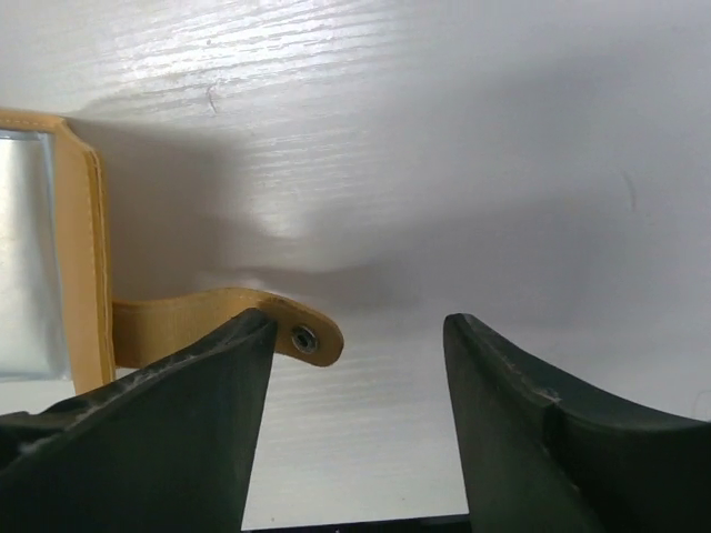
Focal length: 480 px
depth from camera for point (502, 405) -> 9.4 cm
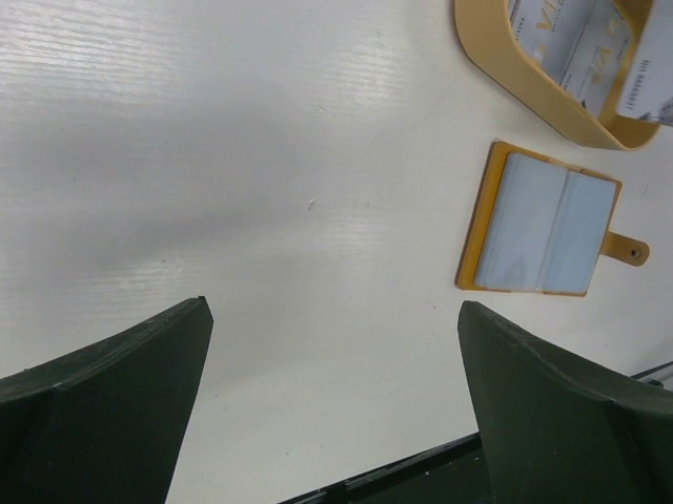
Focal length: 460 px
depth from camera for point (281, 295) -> 25.1 cm
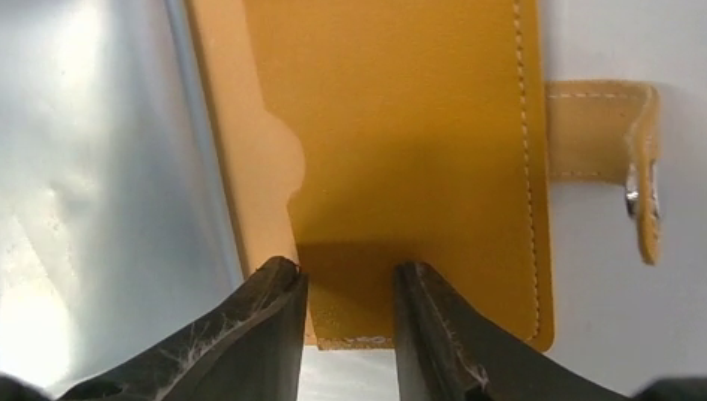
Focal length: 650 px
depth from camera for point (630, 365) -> 14.8 cm
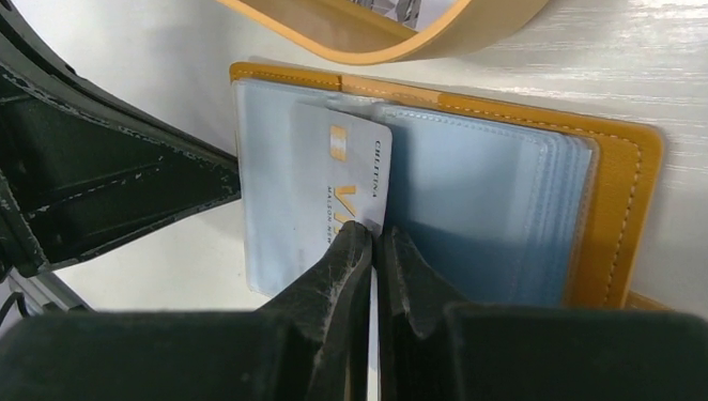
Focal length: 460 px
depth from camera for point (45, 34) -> 35.2 cm
